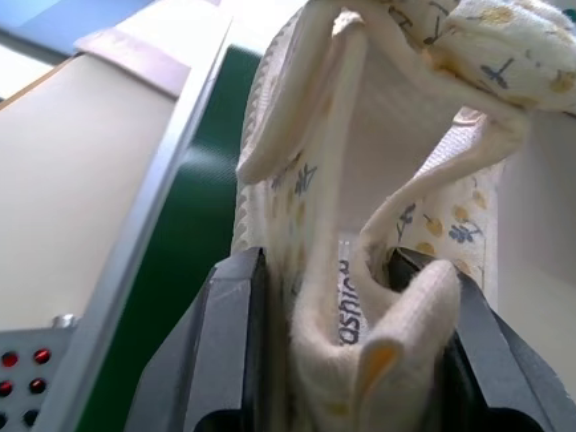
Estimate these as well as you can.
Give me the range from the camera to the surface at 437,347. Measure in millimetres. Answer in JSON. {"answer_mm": 62}
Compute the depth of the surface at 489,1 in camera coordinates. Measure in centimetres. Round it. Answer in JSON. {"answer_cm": 8}
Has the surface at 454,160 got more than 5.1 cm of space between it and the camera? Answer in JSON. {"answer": true}
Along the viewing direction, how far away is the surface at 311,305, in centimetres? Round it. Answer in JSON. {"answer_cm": 7}
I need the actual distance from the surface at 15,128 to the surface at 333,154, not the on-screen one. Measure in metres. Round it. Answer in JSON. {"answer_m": 0.23}
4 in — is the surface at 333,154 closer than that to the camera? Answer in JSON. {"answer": true}
